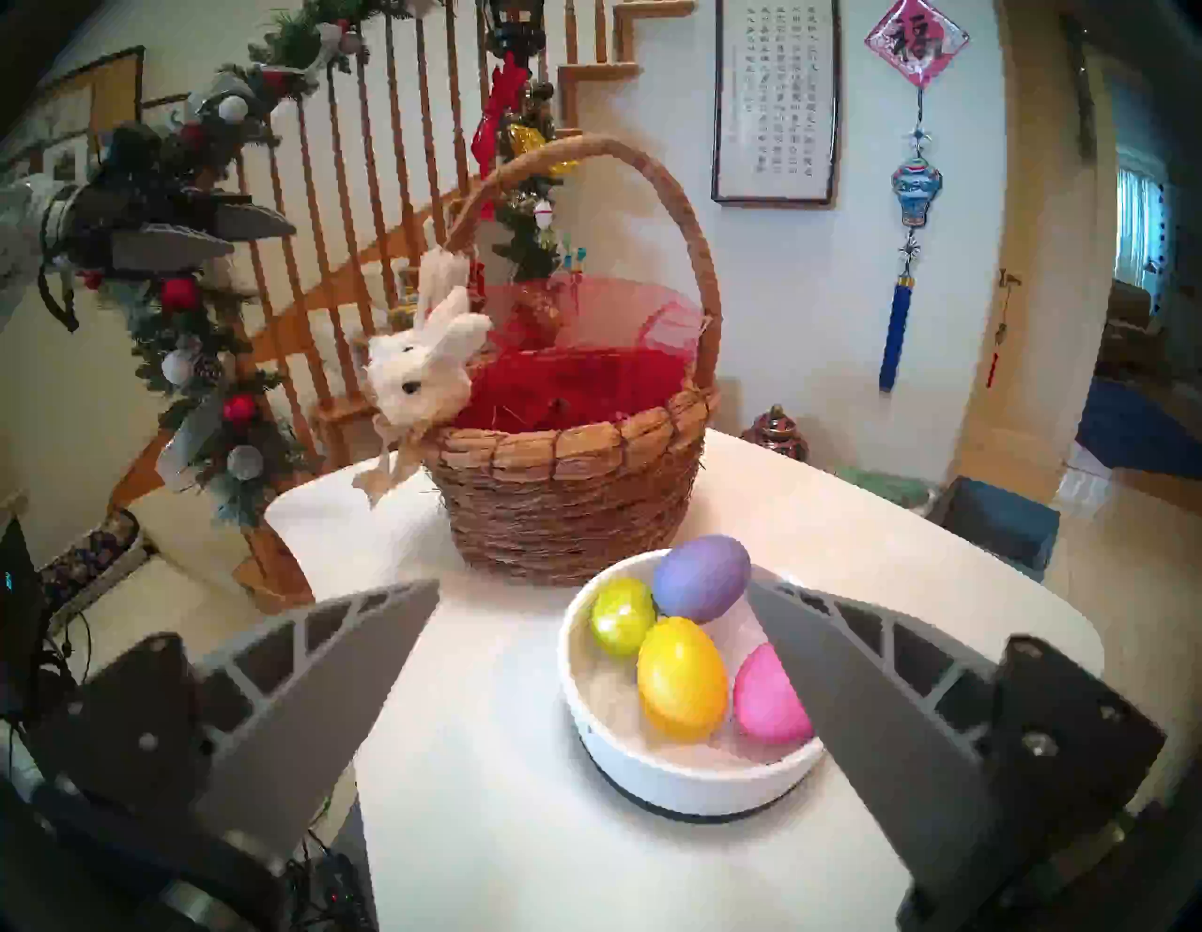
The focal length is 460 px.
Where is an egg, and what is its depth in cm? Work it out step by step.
Position in the image: (703, 574)
Edge pixels: (655, 600), (749, 559)
Apparent size = sqrt((749 - 655)**2 + (600 - 559)**2) = 103 px
Real size ~ 5.2 cm
Distance = focal length * real size / apparent size = 460 * 5.2 / 103 = 23.2 cm
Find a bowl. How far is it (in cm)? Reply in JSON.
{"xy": [724, 778], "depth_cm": 15.3}
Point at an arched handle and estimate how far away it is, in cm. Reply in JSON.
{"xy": [582, 147], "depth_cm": 27.8}
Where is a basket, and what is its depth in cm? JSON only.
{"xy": [544, 506], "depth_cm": 27.8}
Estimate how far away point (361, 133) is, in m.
1.21
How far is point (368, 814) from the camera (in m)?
0.18
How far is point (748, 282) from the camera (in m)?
1.44
